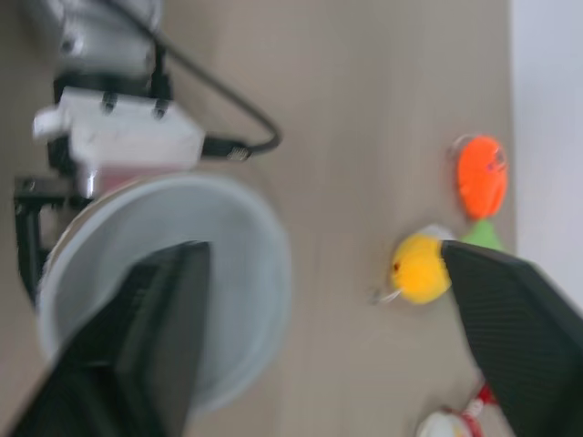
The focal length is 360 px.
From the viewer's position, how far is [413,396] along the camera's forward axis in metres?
0.355

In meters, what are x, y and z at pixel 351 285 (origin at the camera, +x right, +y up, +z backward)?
(0.053, -0.060, -0.326)

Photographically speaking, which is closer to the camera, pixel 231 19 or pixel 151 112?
pixel 151 112

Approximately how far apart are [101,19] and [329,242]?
0.736 feet

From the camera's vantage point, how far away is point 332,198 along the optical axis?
1.070 feet

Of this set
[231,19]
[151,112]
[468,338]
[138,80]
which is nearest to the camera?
[468,338]

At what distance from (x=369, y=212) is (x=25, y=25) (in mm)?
292

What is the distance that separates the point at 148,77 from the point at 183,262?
0.557 ft

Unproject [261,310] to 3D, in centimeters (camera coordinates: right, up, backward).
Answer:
(-1.0, -2.9, -11.2)

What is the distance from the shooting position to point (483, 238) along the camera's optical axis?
16.25 inches

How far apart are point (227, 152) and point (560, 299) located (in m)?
0.143

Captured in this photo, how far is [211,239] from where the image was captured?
11.2 centimetres

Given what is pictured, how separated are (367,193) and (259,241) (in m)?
0.261

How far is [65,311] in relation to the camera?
85 mm

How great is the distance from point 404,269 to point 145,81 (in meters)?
0.264

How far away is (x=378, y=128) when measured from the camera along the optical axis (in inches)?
14.88

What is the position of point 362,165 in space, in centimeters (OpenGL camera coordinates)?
(6.8, 5.4, -35.5)

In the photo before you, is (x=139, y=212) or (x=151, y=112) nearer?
(x=139, y=212)

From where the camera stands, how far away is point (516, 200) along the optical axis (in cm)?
54.7

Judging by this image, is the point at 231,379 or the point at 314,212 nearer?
the point at 231,379

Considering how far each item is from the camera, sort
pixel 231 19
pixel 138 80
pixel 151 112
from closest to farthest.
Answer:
pixel 151 112 < pixel 138 80 < pixel 231 19

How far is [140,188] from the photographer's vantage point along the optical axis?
0.288 feet

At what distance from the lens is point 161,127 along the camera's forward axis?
0.147 metres
